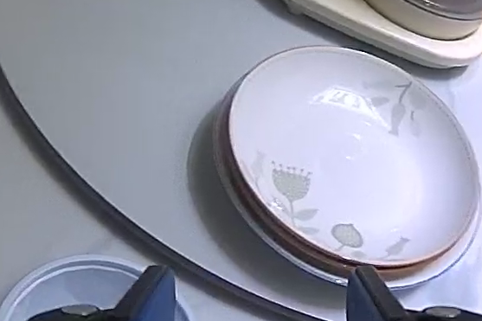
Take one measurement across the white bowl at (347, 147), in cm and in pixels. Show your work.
Real size ≈ 19.0 cm
Opposite edges: (236, 86), (468, 225)
Size in pixels = √((468 − 236)² + (225 − 86)²) = 270 px
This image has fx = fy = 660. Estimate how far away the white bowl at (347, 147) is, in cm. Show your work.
Depth = focal length × real size ÷ size in pixels = 660 × 19.0 ÷ 270 = 46.4 cm
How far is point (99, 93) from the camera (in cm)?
49.2
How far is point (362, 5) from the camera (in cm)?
58.9
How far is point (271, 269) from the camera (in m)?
0.433
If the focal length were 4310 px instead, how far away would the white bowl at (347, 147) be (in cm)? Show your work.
Depth = focal length × real size ÷ size in pixels = 4310 × 19.0 ÷ 270 = 303.3 cm
